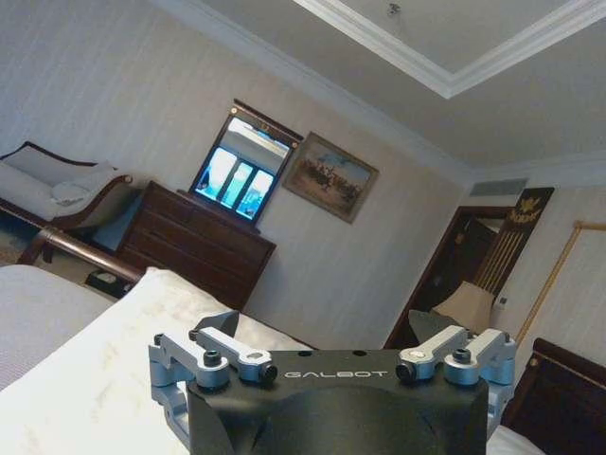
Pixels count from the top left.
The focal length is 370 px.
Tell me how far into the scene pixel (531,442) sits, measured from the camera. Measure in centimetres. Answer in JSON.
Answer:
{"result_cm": 199.0}
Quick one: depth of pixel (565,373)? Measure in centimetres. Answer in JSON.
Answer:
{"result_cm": 197.9}
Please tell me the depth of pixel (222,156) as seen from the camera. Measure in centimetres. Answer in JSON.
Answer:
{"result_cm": 350.6}
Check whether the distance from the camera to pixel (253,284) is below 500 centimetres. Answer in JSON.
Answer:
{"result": true}
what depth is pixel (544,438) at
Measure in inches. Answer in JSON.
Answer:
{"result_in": 76.2}
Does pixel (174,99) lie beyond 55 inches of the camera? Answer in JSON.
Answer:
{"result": true}
